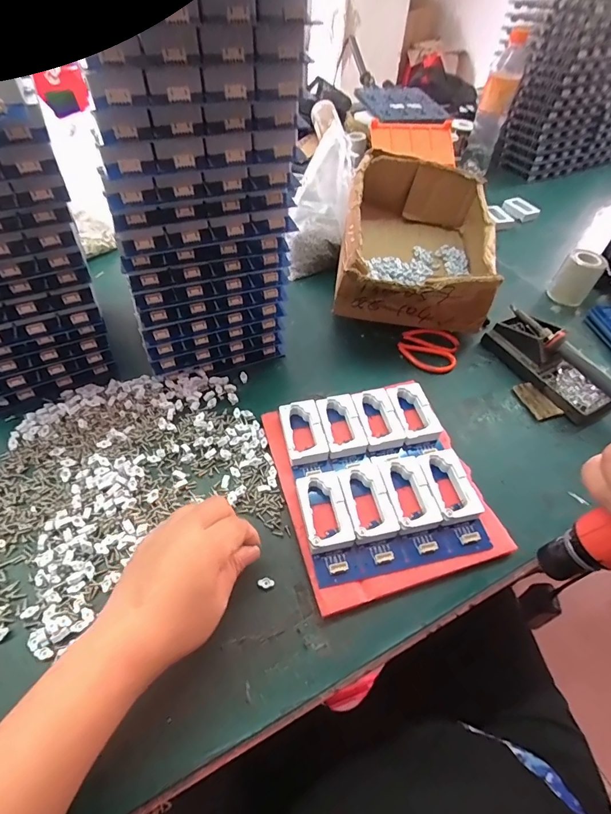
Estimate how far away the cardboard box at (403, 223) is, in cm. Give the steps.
Endpoints: (438, 164), (410, 327)
True size ≈ 23.7 cm
Size in pixels = sqrt((438 - 410)^2 + (327 - 164)^2) = 165 px
Focal length ≈ 400 px
Depth = focal length * true size / size in pixels = 400 * 23.7 / 165 = 57.5 cm
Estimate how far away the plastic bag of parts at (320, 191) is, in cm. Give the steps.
Endpoints: (333, 121), (305, 278)
True size ≈ 24.5 cm
Size in pixels = sqrt((333 - 305)^2 + (278 - 121)^2) = 159 px
Depth = focal length * true size / size in pixels = 400 * 24.5 / 159 = 61.6 cm
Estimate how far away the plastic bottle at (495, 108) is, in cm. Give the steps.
Endpoints: (525, 23), (469, 171)
True size ≈ 33.3 cm
Size in pixels = sqrt((525 - 469)^2 + (171 - 23)^2) = 158 px
Depth = focal length * true size / size in pixels = 400 * 33.3 / 158 = 84.3 cm
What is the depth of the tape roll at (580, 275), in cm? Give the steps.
Endpoints: (593, 252), (558, 304)
True size ≈ 9.3 cm
Size in pixels = sqrt((593 - 558)^2 + (304 - 252)^2) = 63 px
Depth = focal length * true size / size in pixels = 400 * 9.3 / 63 = 59.0 cm
